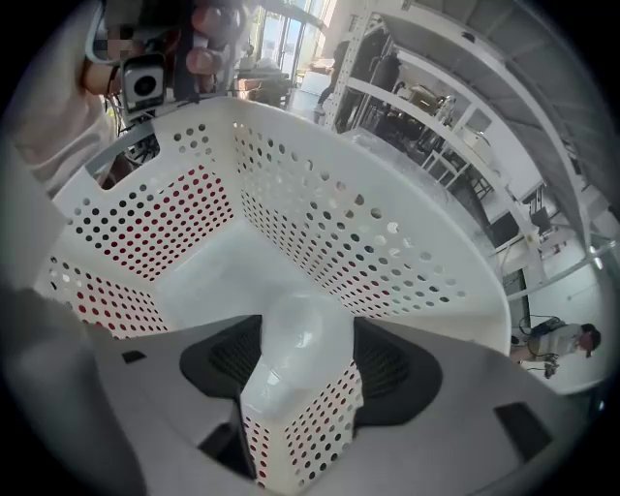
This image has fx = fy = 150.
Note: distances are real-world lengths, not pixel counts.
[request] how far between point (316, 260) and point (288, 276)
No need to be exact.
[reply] ~9 cm
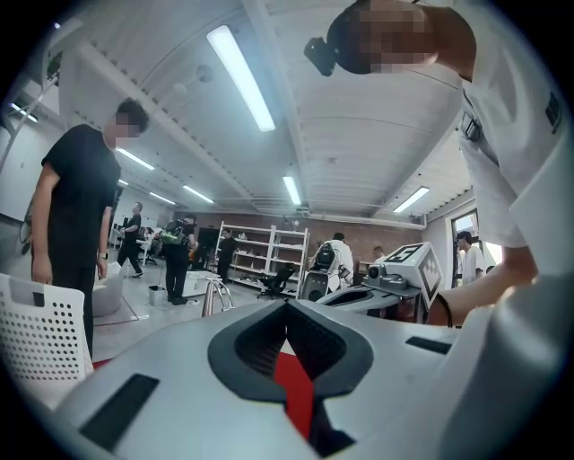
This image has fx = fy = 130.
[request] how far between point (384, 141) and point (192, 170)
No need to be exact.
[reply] ~431 cm
